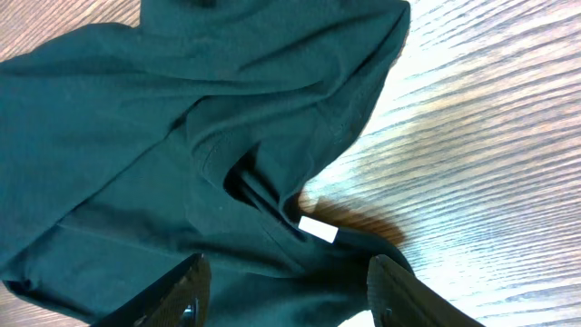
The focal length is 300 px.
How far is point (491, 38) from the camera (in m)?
0.169
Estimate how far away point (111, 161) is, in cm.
26.9
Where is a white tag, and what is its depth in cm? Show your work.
Position in the image: (321, 230)
Opposite edges: (300, 223), (335, 235)
Size in the image = √((335 − 300)² + (235 − 223)²) = 37 px
Physical size ≈ 2.8 cm
Distance from the camera = focal length × physical size ÷ size in the image = 300 × 2.8 ÷ 37 = 22.7 cm
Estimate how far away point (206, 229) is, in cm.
25.6
